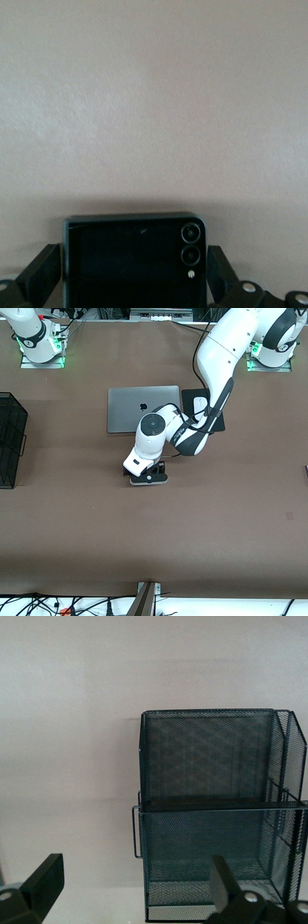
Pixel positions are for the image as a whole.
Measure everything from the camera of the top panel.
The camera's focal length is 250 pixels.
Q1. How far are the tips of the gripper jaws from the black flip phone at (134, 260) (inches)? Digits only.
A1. 1

